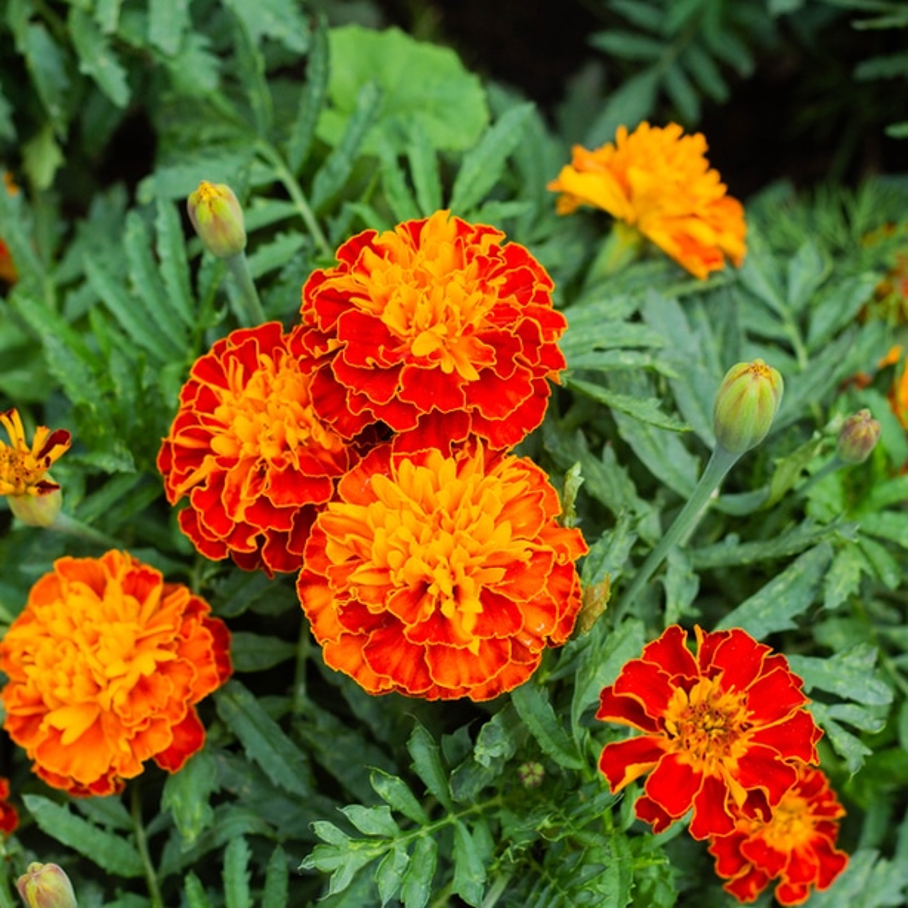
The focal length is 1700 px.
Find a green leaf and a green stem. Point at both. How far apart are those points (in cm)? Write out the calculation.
Green leaf: pixel (402, 90), depth ≈ 42.9 cm
Green stem: pixel (681, 524), depth ≈ 29.1 cm
Offset across the image ≈ 11.6 cm
Depth offset = 42.9 - 29.1 = 13.8 cm
Straight-line distance = √(offset across the image² + depth offset²) = √(11.6² + 13.8²) = 18.0 cm
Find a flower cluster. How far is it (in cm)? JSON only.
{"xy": [394, 460], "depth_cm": 27.9}
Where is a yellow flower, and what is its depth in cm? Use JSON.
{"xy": [660, 194], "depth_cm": 35.1}
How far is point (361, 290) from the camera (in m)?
0.286
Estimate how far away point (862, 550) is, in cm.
33.6
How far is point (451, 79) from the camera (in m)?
0.429
